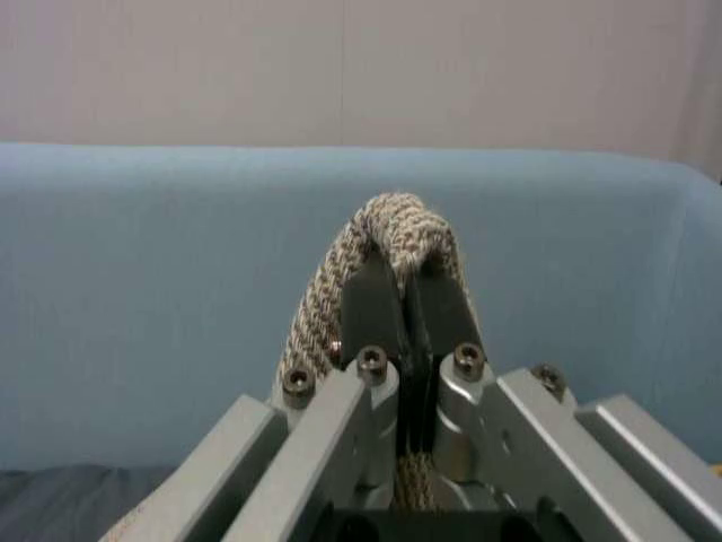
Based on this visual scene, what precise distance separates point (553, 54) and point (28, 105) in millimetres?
943

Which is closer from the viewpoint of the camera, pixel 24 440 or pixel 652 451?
pixel 652 451

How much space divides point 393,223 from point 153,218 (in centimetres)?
51.5

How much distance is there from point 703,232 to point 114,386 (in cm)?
98.9

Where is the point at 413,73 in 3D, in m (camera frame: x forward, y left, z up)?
(0.674, -0.104, 0.278)

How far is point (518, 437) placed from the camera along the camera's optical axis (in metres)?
0.077

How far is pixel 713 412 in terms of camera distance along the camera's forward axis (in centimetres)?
60.2

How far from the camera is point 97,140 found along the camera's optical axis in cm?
64.3

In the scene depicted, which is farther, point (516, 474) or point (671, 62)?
point (671, 62)

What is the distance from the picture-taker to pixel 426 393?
0.101 m

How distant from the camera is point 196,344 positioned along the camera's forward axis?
1.932ft

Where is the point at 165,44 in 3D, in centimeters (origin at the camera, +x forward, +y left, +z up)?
(61.6, 32.7, 29.3)

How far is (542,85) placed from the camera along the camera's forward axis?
0.705 m

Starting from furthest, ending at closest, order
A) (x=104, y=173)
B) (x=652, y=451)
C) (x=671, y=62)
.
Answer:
(x=671, y=62)
(x=104, y=173)
(x=652, y=451)

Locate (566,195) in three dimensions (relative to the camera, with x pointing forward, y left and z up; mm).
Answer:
(602, -349, 97)

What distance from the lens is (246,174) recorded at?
0.543 m

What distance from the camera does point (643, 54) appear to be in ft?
2.332

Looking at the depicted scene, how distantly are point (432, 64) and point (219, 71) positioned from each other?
384 millimetres

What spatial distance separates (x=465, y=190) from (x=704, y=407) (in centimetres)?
49.8

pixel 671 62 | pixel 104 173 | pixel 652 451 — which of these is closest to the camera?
pixel 652 451

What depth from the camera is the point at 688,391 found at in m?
0.633

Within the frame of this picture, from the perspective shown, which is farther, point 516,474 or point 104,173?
point 104,173

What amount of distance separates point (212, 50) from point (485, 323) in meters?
0.592
